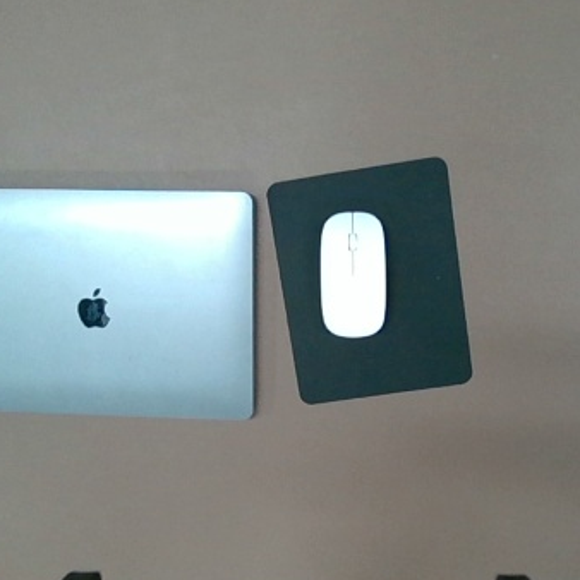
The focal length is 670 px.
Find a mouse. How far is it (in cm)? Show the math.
Pixel: (352, 242)
Opposite edges: (351, 211), (355, 336)
Size in the image = √((355 − 351)² + (336 − 211)²) = 125 px
True size ≈ 11.2 cm
Distance from the camera = focal length × true size ÷ size in the image = 670 × 11.2 ÷ 125 = 60.0 cm
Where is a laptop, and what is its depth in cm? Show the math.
Pixel: (103, 302)
Opposite edges: (91, 191), (91, 412)
Size in the image = 412 − 191 = 221 px
True size ≈ 20.9 cm
Distance from the camera = focal length × true size ÷ size in the image = 670 × 20.9 ÷ 221 = 63.4 cm
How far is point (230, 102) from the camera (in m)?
0.595
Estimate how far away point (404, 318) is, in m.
0.621
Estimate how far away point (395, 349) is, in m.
0.627
